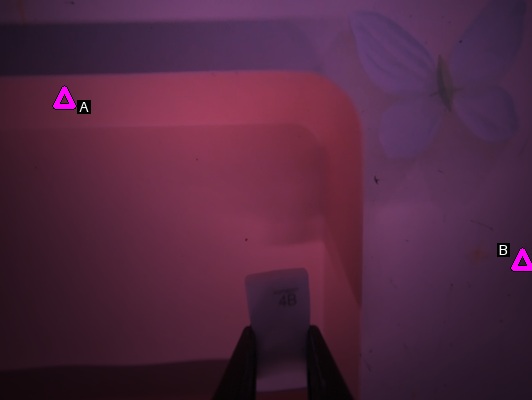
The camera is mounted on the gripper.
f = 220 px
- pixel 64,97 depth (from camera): 13.9 cm
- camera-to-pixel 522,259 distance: 14.4 cm
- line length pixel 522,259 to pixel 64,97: 30.9 cm
